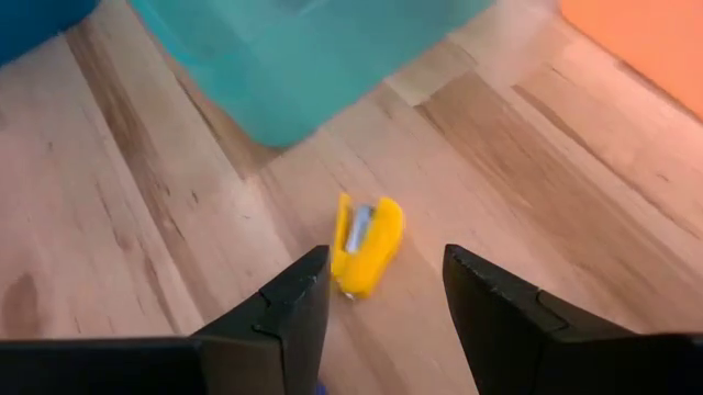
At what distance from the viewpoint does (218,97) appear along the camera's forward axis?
129 millimetres

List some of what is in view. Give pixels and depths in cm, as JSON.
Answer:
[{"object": "small yellow stapler", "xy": [368, 246], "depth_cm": 13.6}]

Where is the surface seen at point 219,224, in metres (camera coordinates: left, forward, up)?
(0.064, 0.166, -0.012)

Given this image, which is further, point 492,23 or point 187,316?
point 492,23

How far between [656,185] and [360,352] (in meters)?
0.143

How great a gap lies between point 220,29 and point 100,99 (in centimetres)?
8.1

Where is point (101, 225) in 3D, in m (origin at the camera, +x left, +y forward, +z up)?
(0.124, 0.172, -0.013)

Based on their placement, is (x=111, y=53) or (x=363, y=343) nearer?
(x=363, y=343)

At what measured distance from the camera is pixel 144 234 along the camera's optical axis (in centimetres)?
16.8

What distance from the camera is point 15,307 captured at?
16.0 cm

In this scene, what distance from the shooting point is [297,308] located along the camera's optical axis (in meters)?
0.068

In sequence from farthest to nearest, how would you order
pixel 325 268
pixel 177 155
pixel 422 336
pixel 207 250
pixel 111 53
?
1. pixel 111 53
2. pixel 177 155
3. pixel 207 250
4. pixel 422 336
5. pixel 325 268

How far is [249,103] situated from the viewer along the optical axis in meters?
0.136

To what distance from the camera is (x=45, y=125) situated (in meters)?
0.202

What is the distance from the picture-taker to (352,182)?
166mm

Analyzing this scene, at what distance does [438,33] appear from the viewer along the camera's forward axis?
0.616 feet

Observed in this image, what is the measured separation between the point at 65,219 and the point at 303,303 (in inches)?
6.68

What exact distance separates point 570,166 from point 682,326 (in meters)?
0.072
